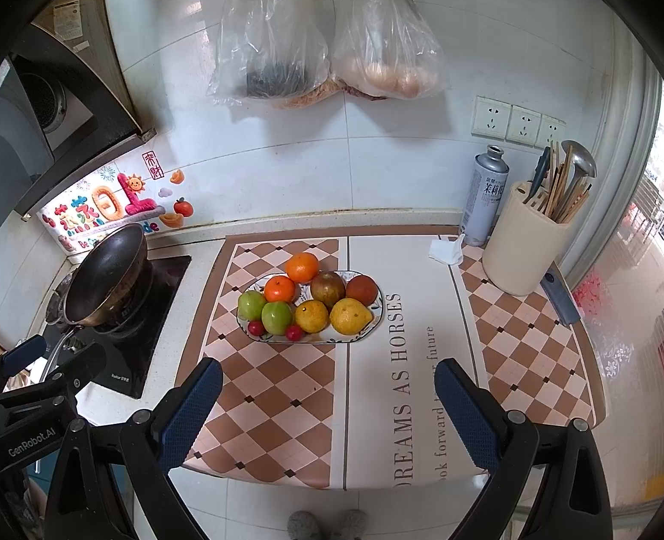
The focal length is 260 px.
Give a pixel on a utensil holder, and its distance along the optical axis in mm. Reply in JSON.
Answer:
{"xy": [523, 247], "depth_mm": 397}

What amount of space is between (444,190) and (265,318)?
1.604 feet

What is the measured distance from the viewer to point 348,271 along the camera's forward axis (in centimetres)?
52.5

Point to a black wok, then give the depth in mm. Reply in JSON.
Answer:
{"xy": [104, 278], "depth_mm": 532}

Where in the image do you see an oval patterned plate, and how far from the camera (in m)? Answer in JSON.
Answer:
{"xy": [369, 326], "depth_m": 0.446}

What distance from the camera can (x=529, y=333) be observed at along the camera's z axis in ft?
1.35

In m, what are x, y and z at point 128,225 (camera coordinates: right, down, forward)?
(-0.545, -0.130, 0.547)

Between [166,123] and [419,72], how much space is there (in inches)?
19.99

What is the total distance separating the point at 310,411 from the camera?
0.38m

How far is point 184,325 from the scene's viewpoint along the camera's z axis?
506mm

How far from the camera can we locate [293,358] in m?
0.44

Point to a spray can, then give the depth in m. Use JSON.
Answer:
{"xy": [485, 195], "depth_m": 0.475}

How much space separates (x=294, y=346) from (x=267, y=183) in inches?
14.46

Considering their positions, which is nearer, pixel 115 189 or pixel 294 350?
pixel 294 350

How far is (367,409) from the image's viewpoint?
1.218 feet

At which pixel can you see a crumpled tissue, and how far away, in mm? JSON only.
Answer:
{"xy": [447, 251], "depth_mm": 560}

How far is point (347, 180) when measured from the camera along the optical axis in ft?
1.86

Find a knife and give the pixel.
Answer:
(558, 296)

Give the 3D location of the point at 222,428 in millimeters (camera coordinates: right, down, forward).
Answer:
(-186, 264, 360)

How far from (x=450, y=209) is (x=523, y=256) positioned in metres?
0.25

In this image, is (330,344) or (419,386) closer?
(419,386)

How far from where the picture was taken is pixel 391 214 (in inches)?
24.65

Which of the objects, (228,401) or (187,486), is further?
(187,486)
